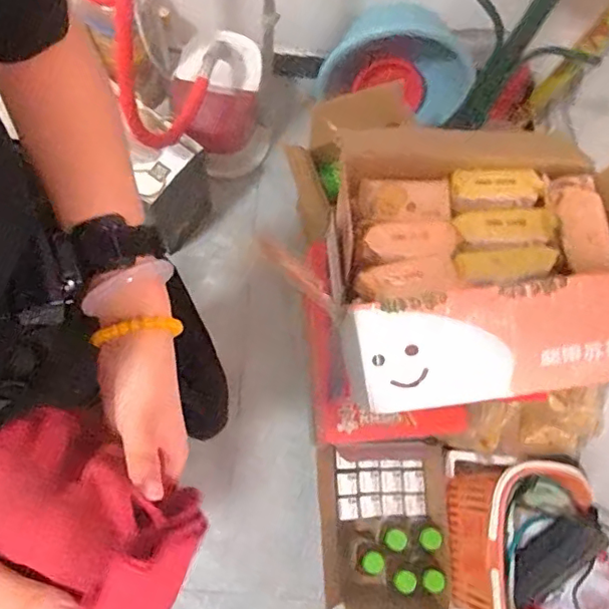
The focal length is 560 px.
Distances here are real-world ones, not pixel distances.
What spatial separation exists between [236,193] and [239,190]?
1.1cm

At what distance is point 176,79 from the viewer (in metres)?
1.347

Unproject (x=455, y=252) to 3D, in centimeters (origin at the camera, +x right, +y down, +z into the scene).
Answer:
(18.9, -6.6, 72.8)

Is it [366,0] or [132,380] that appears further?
[366,0]

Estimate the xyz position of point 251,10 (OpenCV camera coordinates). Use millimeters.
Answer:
(-128, -697, 1333)

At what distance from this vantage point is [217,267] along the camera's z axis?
149.3 centimetres

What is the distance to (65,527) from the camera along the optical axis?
275 mm

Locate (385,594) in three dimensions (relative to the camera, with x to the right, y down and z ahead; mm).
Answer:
(163, 590, 1155)

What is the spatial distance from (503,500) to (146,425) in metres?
0.943

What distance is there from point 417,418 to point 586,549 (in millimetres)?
374

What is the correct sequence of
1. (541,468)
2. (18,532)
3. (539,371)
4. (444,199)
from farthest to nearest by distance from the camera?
(541,468) → (444,199) → (539,371) → (18,532)

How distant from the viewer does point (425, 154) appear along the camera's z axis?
77.7 cm

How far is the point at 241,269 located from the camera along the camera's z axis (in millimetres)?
1498

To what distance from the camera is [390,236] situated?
27.79 inches

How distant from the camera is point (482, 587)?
110.6cm

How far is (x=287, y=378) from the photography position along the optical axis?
1.387 metres

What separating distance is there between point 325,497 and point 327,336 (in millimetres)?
401

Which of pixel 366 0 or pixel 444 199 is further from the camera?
pixel 366 0

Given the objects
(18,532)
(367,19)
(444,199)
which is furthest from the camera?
(367,19)

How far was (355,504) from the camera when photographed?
1247 mm

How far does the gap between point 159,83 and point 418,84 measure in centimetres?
66.7

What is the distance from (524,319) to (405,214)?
0.191m

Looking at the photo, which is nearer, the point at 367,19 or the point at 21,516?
the point at 21,516
